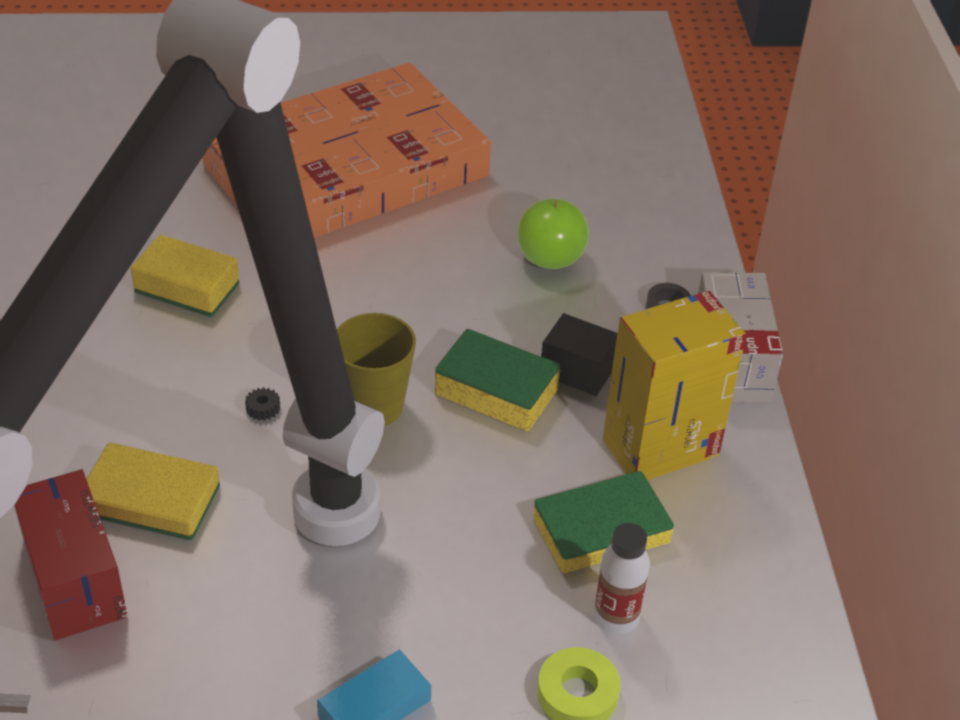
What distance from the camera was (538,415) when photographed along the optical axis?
1.564 meters

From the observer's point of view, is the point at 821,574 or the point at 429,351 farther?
the point at 429,351

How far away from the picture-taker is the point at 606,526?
1.435 metres

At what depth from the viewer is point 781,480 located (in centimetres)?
152.1

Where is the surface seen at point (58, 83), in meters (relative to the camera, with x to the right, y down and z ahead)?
(-0.538, -0.353, 1.955)

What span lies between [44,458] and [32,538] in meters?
0.178

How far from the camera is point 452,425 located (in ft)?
5.107

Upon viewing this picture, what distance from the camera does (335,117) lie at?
1.837 m

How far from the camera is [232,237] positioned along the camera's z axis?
175.3 cm

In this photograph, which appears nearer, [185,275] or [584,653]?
[584,653]

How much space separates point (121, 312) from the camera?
1656 millimetres

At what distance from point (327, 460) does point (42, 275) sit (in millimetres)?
458

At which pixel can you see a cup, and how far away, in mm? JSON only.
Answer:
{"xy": [378, 350], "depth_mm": 1559}

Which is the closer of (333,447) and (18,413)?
(18,413)

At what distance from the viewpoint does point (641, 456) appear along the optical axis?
1.481 meters

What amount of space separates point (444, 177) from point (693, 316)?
48.1 centimetres

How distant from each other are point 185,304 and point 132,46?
527 mm

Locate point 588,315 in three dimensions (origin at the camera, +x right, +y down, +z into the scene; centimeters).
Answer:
(11.9, -4.9, 168.3)
